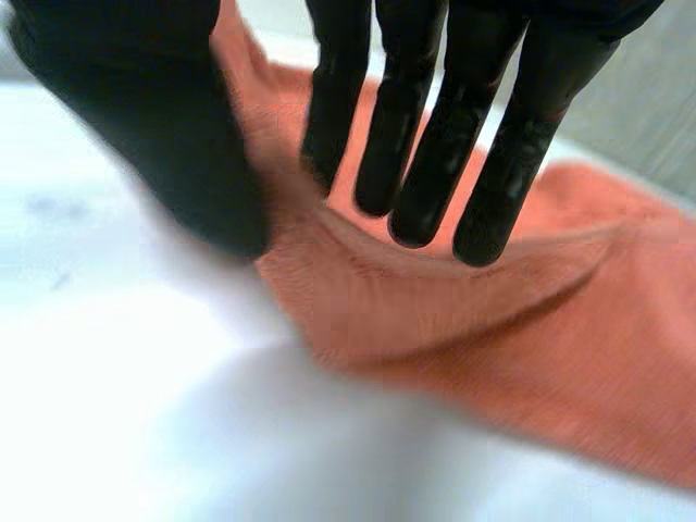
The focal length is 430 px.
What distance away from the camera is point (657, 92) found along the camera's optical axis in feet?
1.827

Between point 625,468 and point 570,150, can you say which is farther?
point 570,150

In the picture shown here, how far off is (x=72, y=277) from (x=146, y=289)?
3.6 cm

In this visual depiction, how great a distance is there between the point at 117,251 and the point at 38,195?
0.069 meters

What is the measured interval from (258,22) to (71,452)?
72.3 centimetres

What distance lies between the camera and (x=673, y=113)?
54.7 centimetres

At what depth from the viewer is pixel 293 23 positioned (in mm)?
747

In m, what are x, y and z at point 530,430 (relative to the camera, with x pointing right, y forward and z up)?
(0.077, 0.175, -0.071)

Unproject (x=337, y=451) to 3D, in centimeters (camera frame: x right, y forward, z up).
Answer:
(-0.3, 17.4, -7.9)

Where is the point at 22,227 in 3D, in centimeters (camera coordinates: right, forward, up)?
(-17.2, 22.7, 1.6)

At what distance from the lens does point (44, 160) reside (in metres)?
0.271

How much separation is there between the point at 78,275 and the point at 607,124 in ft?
2.219

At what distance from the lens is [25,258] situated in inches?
8.41

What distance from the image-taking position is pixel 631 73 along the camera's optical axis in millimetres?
576

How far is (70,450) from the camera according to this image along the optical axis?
15.7 centimetres

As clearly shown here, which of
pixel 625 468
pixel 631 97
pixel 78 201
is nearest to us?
pixel 625 468

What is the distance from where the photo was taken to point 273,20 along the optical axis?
2.371 feet

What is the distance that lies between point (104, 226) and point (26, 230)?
37 mm

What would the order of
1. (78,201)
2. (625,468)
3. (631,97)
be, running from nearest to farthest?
(625,468) < (78,201) < (631,97)

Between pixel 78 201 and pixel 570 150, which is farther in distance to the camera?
pixel 570 150

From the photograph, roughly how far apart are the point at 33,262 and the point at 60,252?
0.013 meters

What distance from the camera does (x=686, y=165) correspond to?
21.44 inches
